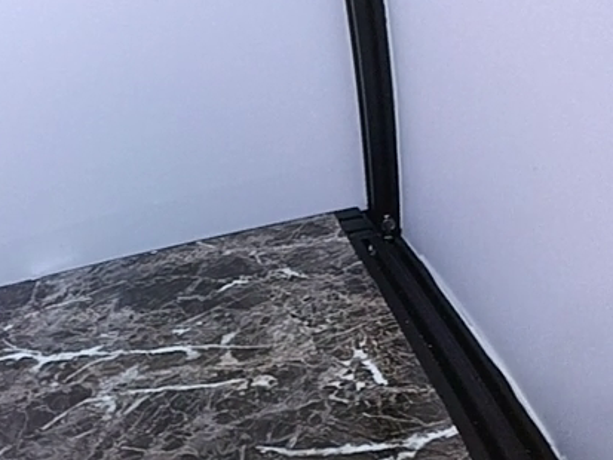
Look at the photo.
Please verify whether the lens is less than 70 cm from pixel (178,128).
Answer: Yes.
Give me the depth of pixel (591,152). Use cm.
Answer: Estimated at 22.7 cm.
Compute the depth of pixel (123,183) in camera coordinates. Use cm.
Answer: Depth: 49.9 cm.
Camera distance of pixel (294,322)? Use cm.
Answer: I'd estimate 37.8 cm.
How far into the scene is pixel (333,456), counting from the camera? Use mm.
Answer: Depth: 268 mm.
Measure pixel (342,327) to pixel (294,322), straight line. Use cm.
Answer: ~3.7 cm
